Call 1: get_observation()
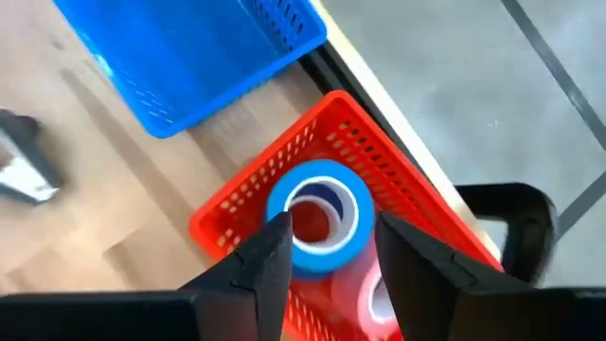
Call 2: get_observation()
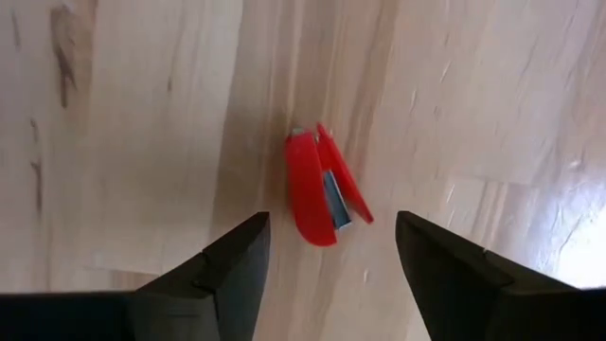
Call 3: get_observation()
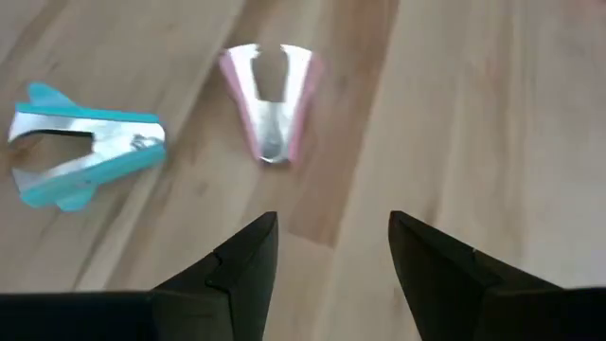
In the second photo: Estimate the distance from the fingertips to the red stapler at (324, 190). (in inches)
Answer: Looks like 0.6 in.
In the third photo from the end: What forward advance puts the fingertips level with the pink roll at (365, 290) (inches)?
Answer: 1.6 in or so.
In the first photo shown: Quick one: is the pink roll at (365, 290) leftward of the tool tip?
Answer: no
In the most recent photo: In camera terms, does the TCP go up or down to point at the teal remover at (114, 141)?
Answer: Move up in the image.
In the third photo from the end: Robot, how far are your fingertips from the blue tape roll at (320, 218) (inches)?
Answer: It's 3.8 in.
